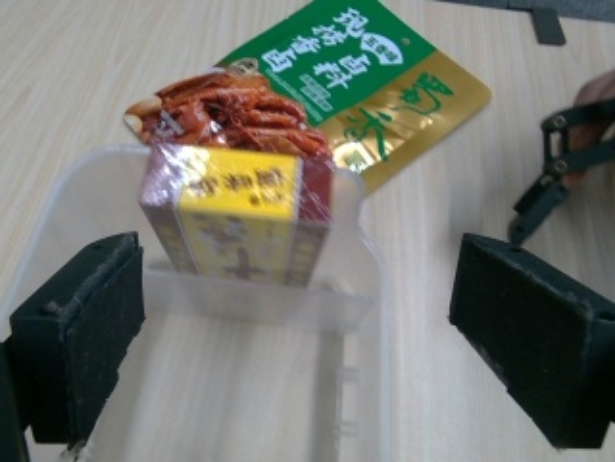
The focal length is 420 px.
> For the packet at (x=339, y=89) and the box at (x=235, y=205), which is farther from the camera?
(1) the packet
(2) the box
1
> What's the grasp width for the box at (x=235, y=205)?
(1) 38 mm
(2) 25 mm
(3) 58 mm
3
